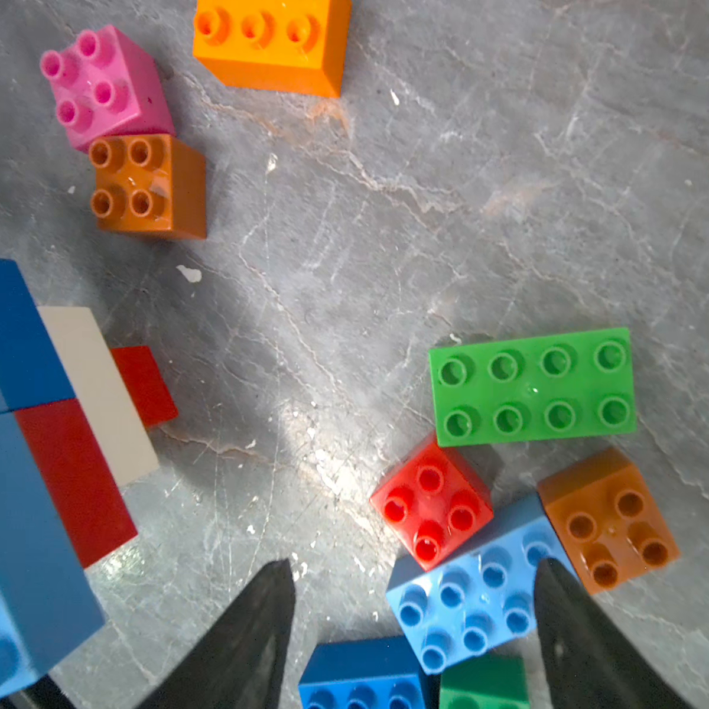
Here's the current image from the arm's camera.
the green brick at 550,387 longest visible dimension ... 63 millimeters.
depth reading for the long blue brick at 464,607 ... 137 millimeters.
